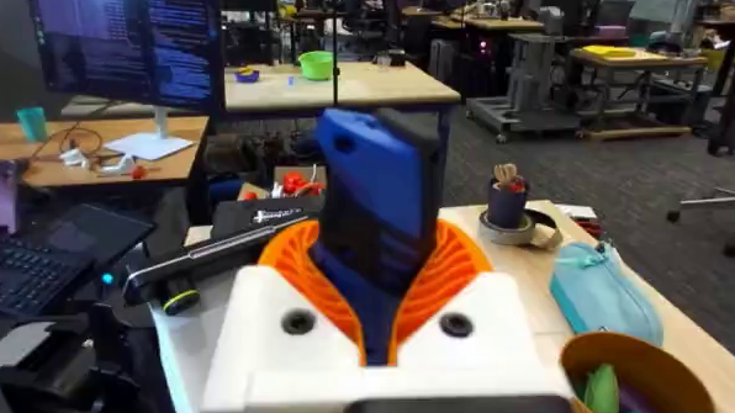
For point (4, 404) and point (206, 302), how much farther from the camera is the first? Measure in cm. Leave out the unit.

5.2

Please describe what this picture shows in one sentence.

A gripper with white and orange fingers holds a blue and black object above a cluttered table, with a monitor, a keyboard and further tables in the background.

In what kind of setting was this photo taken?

An indoor workshop or office

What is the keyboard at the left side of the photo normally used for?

Typing on a computer

